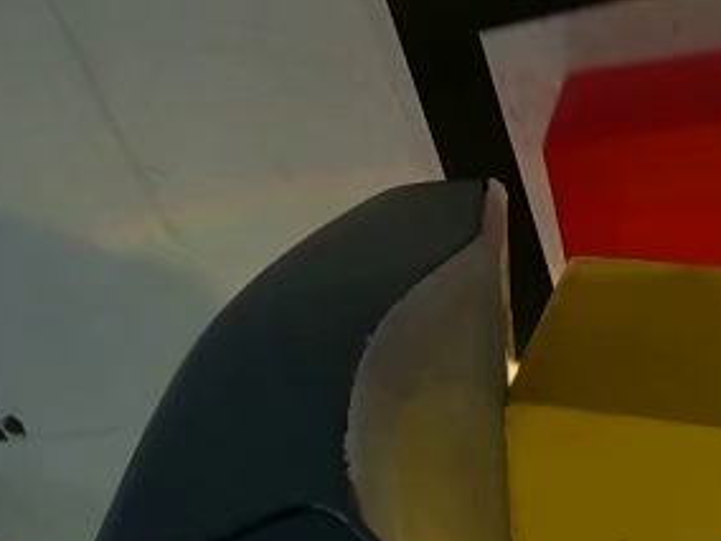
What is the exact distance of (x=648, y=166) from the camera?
0.584 feet

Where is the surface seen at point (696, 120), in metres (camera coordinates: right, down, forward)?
(0.061, -0.027, 0.175)

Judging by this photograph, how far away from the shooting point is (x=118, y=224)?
10.80 inches

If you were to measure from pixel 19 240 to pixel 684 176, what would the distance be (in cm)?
18.8

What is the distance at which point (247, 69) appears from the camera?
0.239 m

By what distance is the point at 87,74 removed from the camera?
0.831 ft

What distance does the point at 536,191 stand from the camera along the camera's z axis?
232 millimetres

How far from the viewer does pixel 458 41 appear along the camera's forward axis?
0.219 metres

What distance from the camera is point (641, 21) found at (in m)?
0.204

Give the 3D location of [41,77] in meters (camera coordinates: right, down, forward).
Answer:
(-0.077, -0.048, 0.258)

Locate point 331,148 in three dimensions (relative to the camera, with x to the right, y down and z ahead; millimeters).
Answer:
(-6, -29, 243)

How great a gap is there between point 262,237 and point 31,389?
0.337 ft

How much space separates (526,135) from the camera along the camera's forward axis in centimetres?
22.6

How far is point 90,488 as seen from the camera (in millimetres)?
333

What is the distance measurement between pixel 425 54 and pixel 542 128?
0.102 ft
